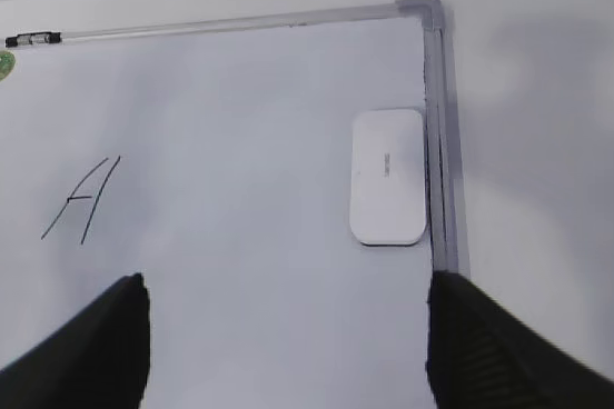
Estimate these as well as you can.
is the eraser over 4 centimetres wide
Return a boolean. True
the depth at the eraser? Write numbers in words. Forty-six centimetres.
